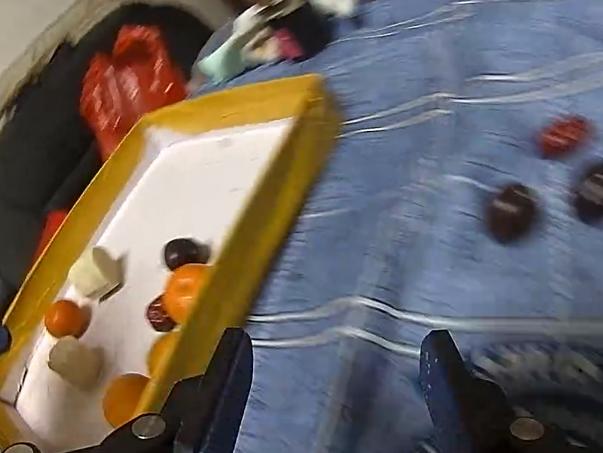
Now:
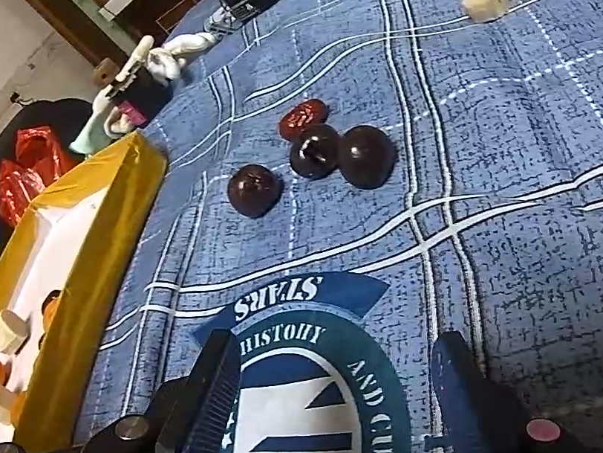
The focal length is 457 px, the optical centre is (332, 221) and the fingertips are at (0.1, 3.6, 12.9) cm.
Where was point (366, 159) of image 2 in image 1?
out of view
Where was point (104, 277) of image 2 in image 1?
[260, 252]
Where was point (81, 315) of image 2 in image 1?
[227, 299]
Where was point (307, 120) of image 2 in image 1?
[578, 143]
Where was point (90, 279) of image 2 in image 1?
[244, 254]
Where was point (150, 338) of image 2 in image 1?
[356, 376]
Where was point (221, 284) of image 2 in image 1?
[454, 321]
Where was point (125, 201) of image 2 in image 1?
[295, 161]
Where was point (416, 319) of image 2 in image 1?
out of view
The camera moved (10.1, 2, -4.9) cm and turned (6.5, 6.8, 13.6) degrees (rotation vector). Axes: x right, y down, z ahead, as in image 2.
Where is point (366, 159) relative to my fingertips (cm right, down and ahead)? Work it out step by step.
In image 1: out of view, so can't triangulate
Estimated depth ≈ 20.3 cm
Right of the camera = (x - centre x) · depth / focal length = (366 - 332) · 20.3 / 457 = 1.5 cm
Down from the camera = (y - centre y) · depth / focal length = (159 - 221) · 20.3 / 457 = -2.8 cm
From the fingertips = (right, down, depth) - fingertips = (1.5, -2.8, 20.3) - (0.1, 3.6, 12.9) = (1.4, -6.4, 7.4) cm
Would closing now pinch that exact spot? no
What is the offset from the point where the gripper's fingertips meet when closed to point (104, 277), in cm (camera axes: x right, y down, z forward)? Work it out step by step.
In image 1: (260, 252)
Lens distortion: too large to triangulate
Estimated depth ≈ 29.4 cm
Right of the camera ≈ -16.2 cm
Down from the camera ≈ 4.0 cm
From the fingertips = (right, down, depth) - fingertips = (-16.2, 4.0, 29.4) - (0.1, 3.6, 12.9) = (-16.3, 0.4, 16.5) cm
Would closing now pinch that exact spot? no
